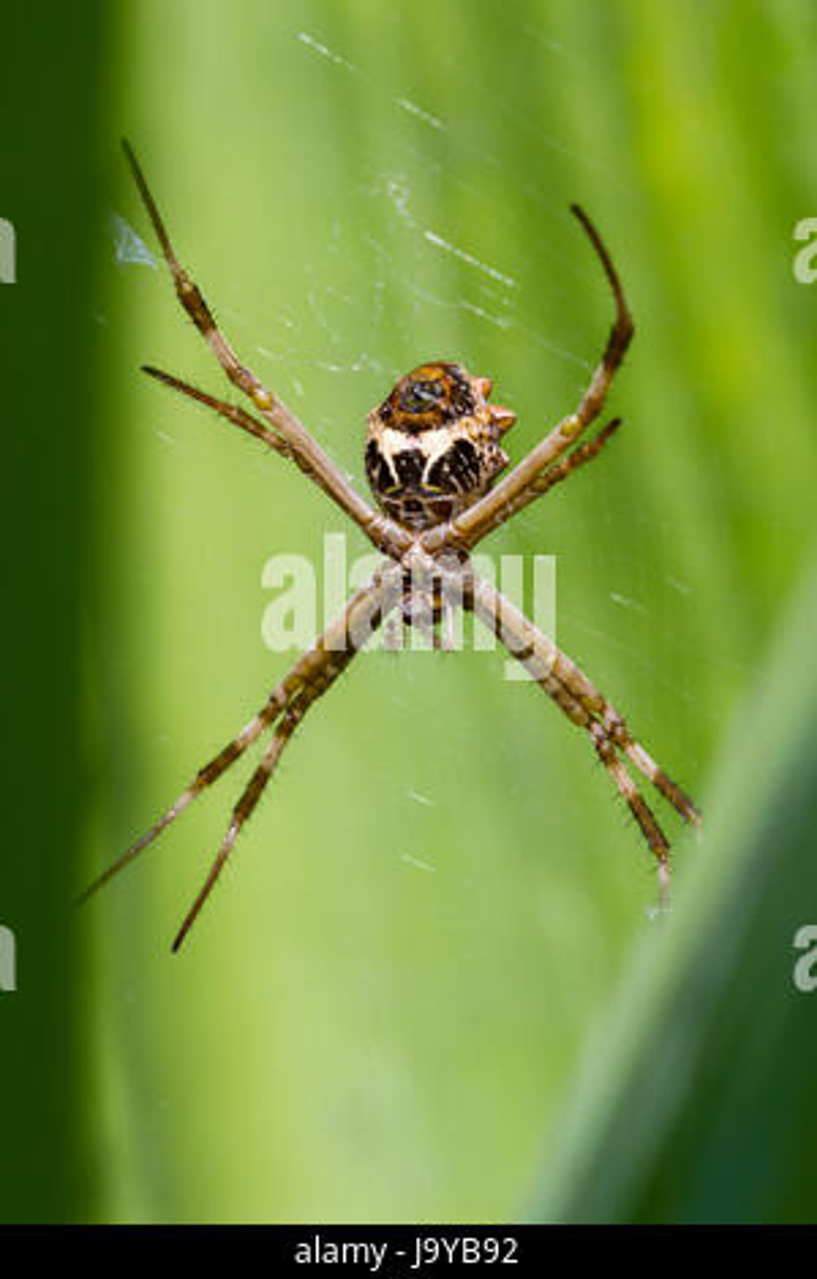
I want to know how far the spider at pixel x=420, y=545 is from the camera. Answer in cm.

13.1

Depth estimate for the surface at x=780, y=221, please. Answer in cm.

12.3

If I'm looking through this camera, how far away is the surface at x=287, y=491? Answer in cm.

13.0

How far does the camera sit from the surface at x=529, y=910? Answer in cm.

12.8

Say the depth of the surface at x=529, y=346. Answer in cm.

12.8

